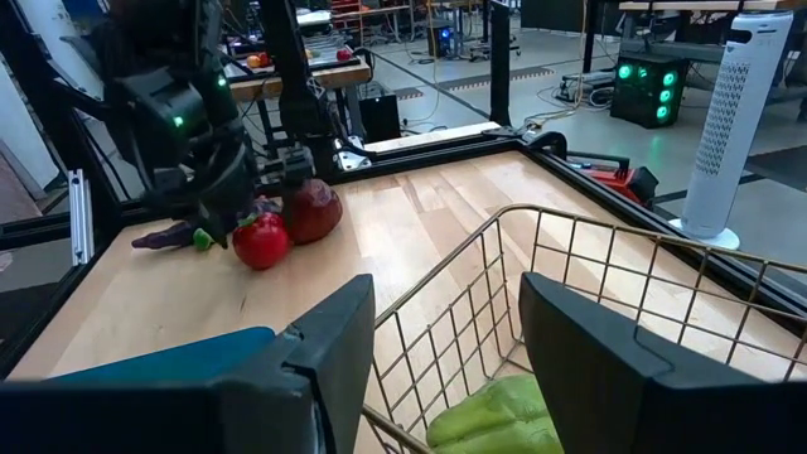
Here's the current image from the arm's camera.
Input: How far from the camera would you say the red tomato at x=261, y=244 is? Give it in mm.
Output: 497
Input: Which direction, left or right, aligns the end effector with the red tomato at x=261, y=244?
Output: left
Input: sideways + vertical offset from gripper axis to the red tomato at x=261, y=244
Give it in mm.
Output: left 185; down 138
